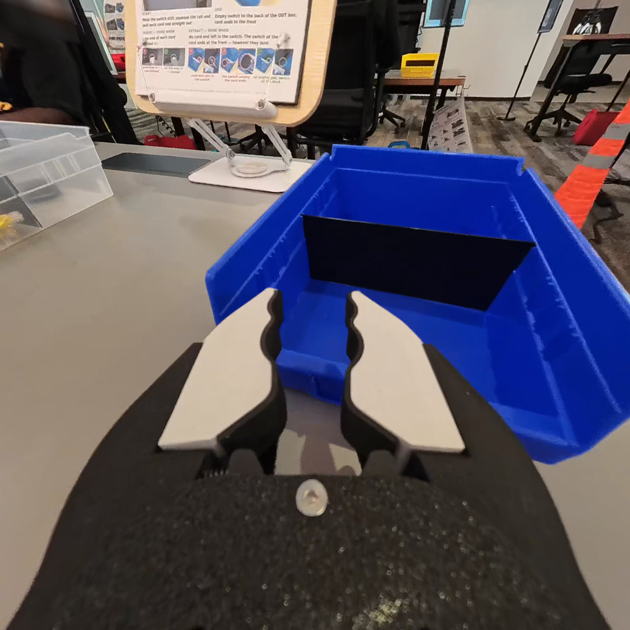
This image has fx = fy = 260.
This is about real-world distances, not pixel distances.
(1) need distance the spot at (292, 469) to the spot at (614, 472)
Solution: 20.4 centimetres
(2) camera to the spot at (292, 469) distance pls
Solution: 17.2 centimetres
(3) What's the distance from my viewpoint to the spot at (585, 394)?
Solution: 13.3 centimetres
